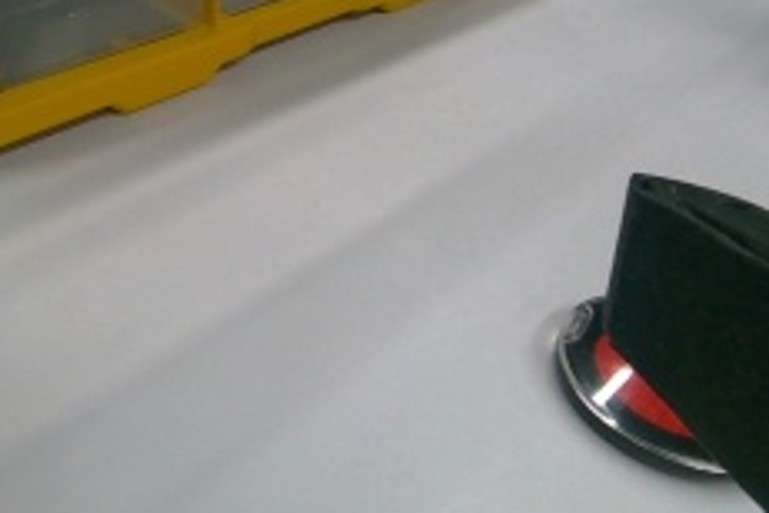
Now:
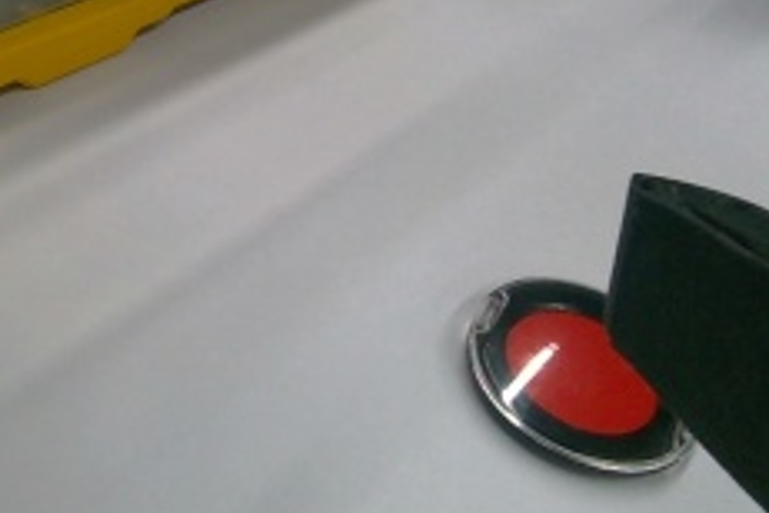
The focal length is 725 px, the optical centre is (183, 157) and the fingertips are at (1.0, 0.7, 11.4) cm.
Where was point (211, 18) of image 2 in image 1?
[285, 58]
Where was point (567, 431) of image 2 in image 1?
[659, 433]
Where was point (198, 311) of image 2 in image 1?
[290, 317]
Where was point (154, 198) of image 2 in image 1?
[243, 215]
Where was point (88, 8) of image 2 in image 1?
[177, 42]
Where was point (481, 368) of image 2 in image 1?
[572, 373]
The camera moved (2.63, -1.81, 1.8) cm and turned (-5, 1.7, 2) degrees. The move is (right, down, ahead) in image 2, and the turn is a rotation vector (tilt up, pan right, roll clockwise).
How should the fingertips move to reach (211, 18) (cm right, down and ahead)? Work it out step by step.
Same point in image 1: (285, 58)
Lens distortion: small
Without the rotation = (285, 58) rotated by (5, -1.7, -2) degrees = (260, -10)
Shift in x = 260 - 211 = 49 px
Pixels from centre = 260 - 183 = 77 px
Depth = (focal length * move right - pixels from centre * move ahead) / shift = (725 * 2.63 - 77 * 1.8) / 49 = (1906.75 - 138.6) / 49 = 1768.15 / 49 = 36.1 cm
Right of the camera = (x - centre x) * depth / focal length = (211 - 183) * 36.1 / 725 = 1.4 cm
Down from the camera = (y - centre y) * depth / focal length = (18 - 157) * 36.1 / 725 = -6.9 cm
From the fingertips = (right, down, depth) - fingertips = (1.4, -6.9, 36.1) - (1.0, 0.7, 11.4) = (0.4, -7.6, 24.7) cm
Between the fingers? no
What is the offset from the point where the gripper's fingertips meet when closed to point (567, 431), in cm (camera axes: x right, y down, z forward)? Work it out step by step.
Same point in image 1: (659, 433)
Lens distortion: small
Without the rotation = (659, 433) rotated by (5, -1.7, -2) degrees = (624, 343)
Shift in y = 343 - 431 = -88 px
Pixels from centre = 343 - 157 = 186 px
Depth = (focal length * move down - pixels from centre * move ahead) / shift = (725 * (-1.81) - 186 * 1.8) / (-88) = (-1312.25 - 334.8) / (-88) = -1647.05 / (-88) = 18.7 cm
Right of the camera = (x - centre x) * depth / focal length = (567 - 183) * 18.7 / 725 = 9.9 cm
Down from the camera = (y - centre y) * depth / focal length = (431 - 157) * 18.7 / 725 = 7.1 cm
From the fingertips = (right, down, depth) - fingertips = (9.9, 7.1, 18.7) - (1.0, 0.7, 11.4) = (8.9, 6.4, 7.3) cm
Between the fingers? no
